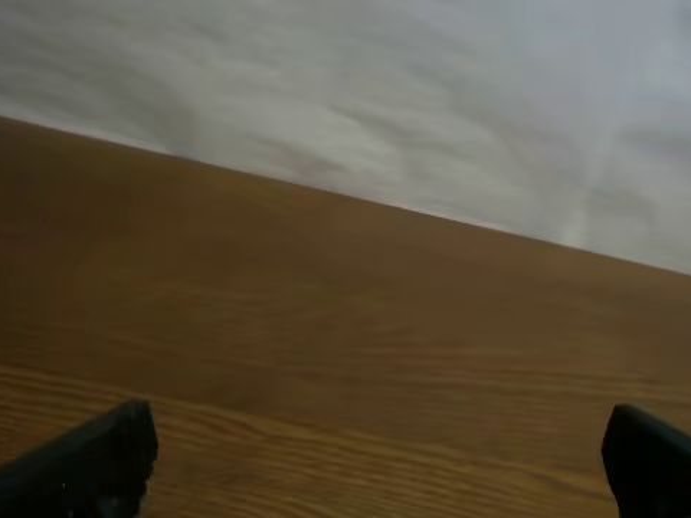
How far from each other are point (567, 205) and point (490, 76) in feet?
0.67

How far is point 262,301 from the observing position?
41.2 cm

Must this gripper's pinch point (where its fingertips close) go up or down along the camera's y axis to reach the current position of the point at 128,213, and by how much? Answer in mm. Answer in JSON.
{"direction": "up", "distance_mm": 83}

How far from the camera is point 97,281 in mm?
398

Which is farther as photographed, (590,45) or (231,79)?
(231,79)

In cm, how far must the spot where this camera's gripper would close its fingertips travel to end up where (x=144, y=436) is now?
4.8

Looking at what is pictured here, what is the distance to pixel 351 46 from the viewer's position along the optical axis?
1.822ft

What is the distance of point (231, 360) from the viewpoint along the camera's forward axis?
347mm

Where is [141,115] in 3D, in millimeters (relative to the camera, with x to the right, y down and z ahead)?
(-266, -188, 627)

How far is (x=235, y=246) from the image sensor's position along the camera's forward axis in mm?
480

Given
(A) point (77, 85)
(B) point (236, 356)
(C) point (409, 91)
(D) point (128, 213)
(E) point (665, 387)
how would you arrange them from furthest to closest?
(A) point (77, 85)
(C) point (409, 91)
(D) point (128, 213)
(E) point (665, 387)
(B) point (236, 356)

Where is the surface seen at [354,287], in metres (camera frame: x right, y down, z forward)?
(0.010, 0.027, 0.457)

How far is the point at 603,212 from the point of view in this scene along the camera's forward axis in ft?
2.01

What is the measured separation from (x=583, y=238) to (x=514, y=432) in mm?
402

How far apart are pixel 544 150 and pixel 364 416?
43.5 centimetres

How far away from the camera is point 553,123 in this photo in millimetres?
567

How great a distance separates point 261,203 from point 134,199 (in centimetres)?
13.9

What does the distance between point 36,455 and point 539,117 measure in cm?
60.7

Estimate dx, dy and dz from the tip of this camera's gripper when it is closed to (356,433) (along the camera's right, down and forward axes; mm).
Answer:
(1, 80, 213)

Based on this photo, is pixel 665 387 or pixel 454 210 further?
pixel 454 210

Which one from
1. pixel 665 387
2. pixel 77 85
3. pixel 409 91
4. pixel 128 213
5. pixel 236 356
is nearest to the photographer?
pixel 236 356

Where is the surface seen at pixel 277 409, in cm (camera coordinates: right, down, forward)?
(-4.5, 10.1, 31.5)

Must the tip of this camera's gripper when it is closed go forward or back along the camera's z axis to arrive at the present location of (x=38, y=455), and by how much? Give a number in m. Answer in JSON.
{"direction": "back", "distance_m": 0.021}

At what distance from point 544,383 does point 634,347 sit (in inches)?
5.66

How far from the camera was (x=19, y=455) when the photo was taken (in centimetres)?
26.5

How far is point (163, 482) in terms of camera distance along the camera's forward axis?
261mm

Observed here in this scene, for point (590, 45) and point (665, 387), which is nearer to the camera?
point (665, 387)
